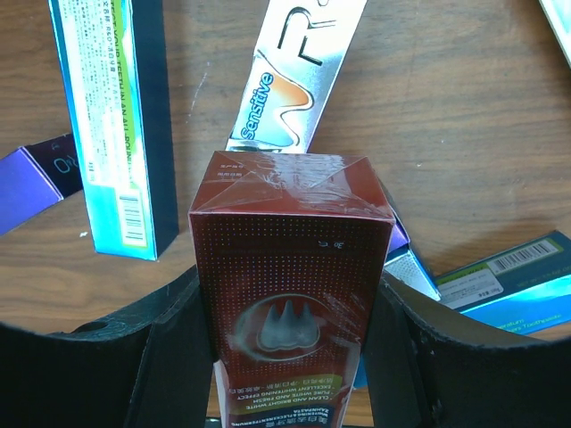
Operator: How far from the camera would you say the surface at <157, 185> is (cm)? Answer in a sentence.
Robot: From where the picture was taken, the surface at <157, 185> is about 24cm away.
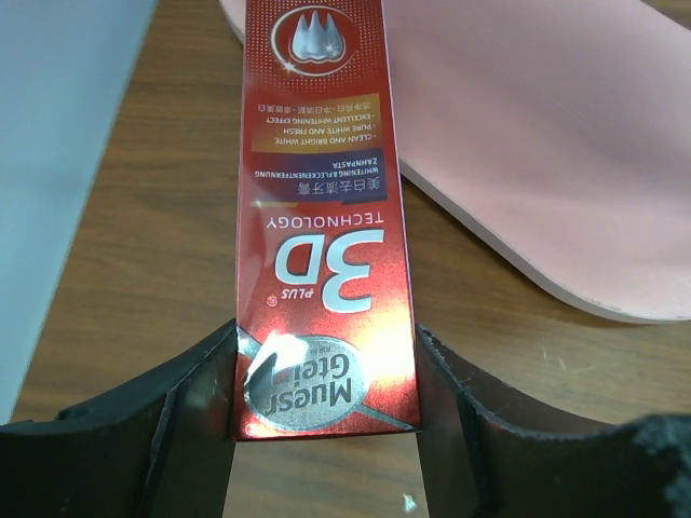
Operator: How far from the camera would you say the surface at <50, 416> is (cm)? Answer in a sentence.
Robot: From where the picture was taken, the surface at <50, 416> is about 23cm away.
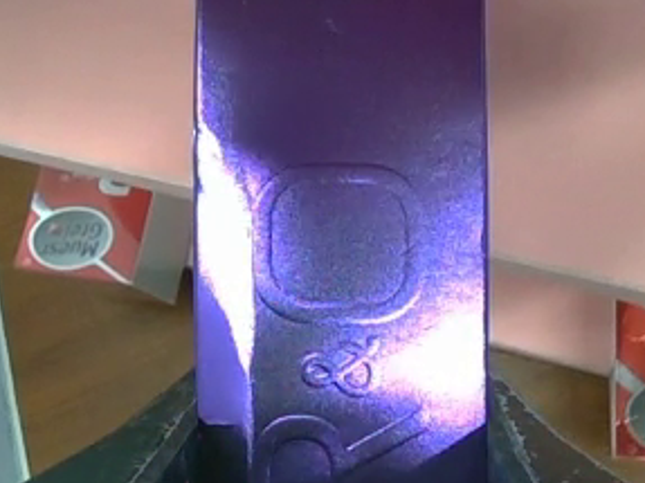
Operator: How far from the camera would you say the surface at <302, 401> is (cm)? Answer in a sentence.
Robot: From where the picture was taken, the surface at <302, 401> is about 11cm away.
